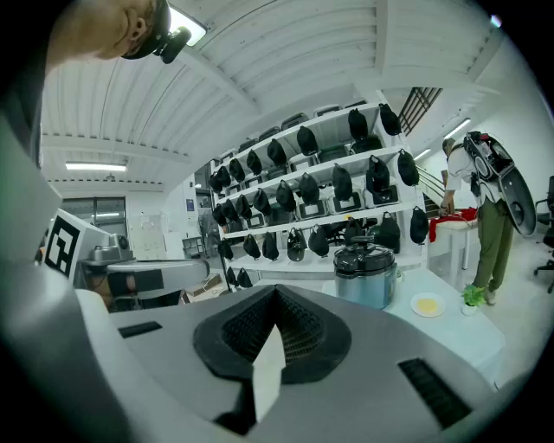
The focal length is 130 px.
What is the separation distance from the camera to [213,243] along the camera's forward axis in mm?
1785

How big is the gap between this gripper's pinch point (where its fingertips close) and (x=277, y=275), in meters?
2.027

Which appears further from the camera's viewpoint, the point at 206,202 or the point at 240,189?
the point at 206,202

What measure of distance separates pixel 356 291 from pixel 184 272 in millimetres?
519

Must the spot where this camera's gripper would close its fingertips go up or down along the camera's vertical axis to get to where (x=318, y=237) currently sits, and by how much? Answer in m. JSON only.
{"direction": "down", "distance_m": 0.074}

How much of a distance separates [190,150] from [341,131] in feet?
9.217

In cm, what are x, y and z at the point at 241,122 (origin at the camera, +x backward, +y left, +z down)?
(-184.6, 58.3, -163.8)

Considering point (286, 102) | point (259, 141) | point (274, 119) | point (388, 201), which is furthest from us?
point (274, 119)

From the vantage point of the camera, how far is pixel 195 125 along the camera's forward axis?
5.581 ft

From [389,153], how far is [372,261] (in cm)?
88.0

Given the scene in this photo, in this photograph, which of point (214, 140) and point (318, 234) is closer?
point (318, 234)

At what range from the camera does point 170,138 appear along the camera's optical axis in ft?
5.853

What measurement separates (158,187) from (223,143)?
8.841 ft

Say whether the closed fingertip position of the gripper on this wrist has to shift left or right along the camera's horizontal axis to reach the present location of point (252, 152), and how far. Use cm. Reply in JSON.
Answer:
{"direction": "left", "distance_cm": 22.3}

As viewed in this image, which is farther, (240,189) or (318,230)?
(240,189)

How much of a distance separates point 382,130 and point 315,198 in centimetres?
100.1

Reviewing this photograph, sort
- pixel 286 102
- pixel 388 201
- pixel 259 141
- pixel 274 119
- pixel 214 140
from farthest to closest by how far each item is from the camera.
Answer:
pixel 214 140 → pixel 274 119 → pixel 286 102 → pixel 259 141 → pixel 388 201

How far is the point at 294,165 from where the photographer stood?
1.233m

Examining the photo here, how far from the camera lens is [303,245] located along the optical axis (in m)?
1.090

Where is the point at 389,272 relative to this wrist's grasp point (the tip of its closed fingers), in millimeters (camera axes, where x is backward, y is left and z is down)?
(-247, -404, 127)

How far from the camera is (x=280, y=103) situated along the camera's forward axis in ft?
4.990

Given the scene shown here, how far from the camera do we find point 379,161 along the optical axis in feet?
2.380

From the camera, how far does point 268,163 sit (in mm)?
1559

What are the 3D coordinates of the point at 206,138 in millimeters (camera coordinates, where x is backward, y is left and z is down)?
(-2079, 1322, -1553)

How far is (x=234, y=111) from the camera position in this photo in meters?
1.610

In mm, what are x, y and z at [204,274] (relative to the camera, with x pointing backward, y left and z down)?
(-129, 79, 60)

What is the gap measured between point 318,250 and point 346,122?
117.0cm
